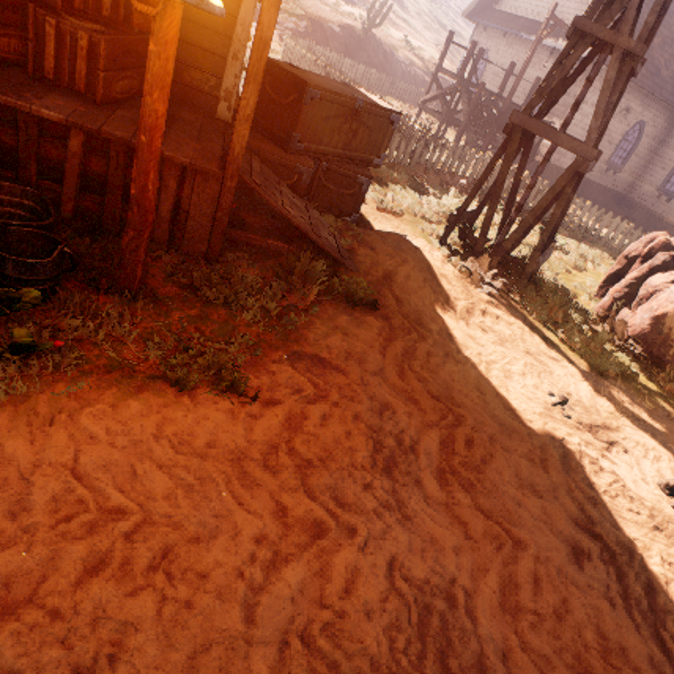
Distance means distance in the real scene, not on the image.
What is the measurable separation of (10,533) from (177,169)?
350 cm

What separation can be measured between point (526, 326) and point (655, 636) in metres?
4.79

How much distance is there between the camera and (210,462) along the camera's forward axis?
333 cm

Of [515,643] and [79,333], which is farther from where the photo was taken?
[79,333]

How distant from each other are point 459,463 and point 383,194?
8.46m

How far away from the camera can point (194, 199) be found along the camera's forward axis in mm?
5160

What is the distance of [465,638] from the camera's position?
282 centimetres

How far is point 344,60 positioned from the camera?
26.9m

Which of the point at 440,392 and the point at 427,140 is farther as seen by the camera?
the point at 427,140

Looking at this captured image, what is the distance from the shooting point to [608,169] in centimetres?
2353

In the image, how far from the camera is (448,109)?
1897 cm

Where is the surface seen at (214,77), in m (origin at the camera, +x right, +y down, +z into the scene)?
(-1.40, -3.01, 6.32)

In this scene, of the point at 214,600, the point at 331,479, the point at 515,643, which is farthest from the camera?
the point at 331,479

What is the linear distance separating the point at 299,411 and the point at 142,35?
14.3 ft

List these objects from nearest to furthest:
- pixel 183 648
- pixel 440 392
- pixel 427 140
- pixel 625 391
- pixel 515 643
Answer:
1. pixel 183 648
2. pixel 515 643
3. pixel 440 392
4. pixel 625 391
5. pixel 427 140

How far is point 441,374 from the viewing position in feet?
17.6

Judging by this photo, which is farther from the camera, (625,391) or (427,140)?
(427,140)

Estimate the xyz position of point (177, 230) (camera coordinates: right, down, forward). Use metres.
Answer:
(-1.58, -1.04, 5.31)

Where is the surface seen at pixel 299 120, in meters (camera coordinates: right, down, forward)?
(-0.46, -2.83, 6.97)

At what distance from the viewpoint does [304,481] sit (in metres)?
3.45

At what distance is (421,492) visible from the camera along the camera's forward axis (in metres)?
3.74

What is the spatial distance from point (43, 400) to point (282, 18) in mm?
29715

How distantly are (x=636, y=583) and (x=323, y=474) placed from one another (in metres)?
2.62
